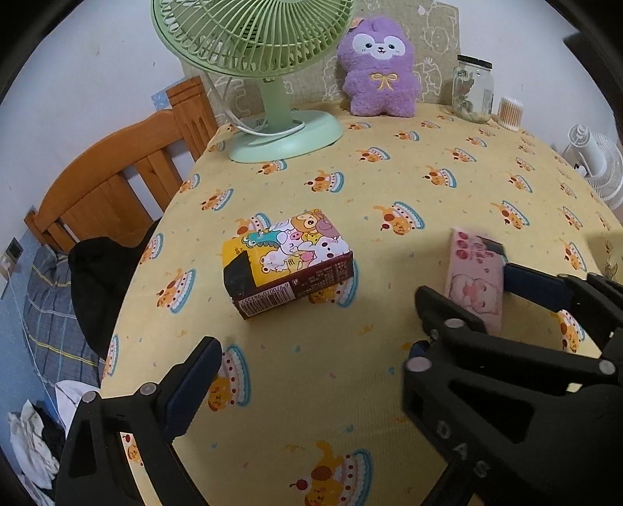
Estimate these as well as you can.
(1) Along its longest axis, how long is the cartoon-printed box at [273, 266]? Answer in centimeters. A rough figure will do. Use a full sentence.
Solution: End to end, the cartoon-printed box at [273, 266] spans about 7 centimetres.
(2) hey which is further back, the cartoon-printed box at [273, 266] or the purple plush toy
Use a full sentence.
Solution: Between the cartoon-printed box at [273, 266] and the purple plush toy, the object deeper in the scene is the purple plush toy.
